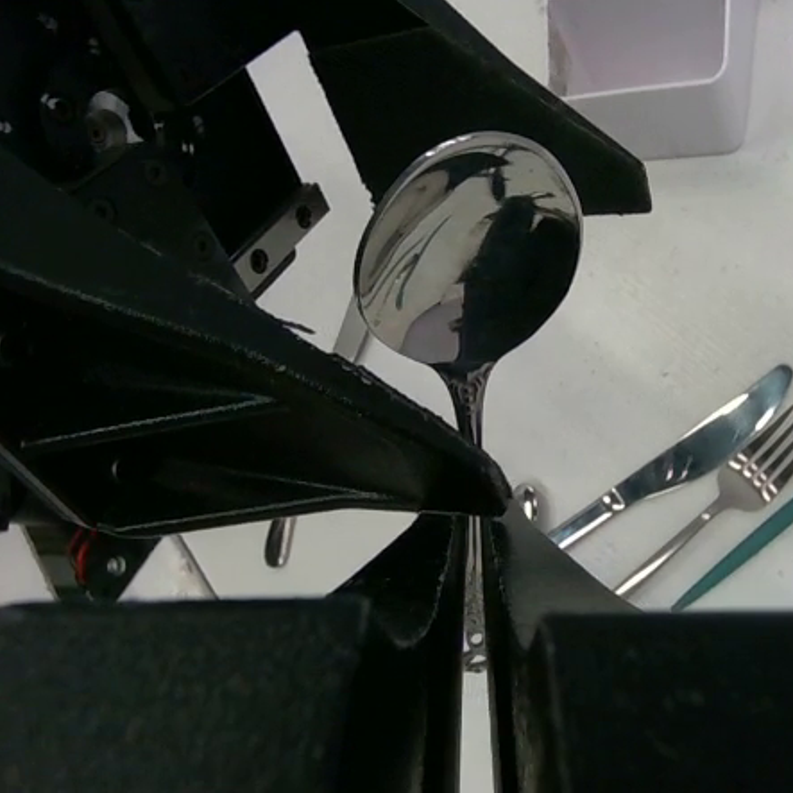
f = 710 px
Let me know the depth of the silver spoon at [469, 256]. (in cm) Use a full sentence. The distance between the lens and the silver spoon at [469, 256] is 13.0 cm.
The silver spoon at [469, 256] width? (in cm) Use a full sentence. The width across the silver spoon at [469, 256] works out to 3.7 cm.
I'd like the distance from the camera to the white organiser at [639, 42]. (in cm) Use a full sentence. The range from the camera to the white organiser at [639, 42] is 38.1 cm.
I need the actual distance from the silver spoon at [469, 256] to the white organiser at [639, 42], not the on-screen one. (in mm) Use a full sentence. The real-world distance between the silver spoon at [469, 256] and the white organiser at [639, 42] is approximately 310 mm.
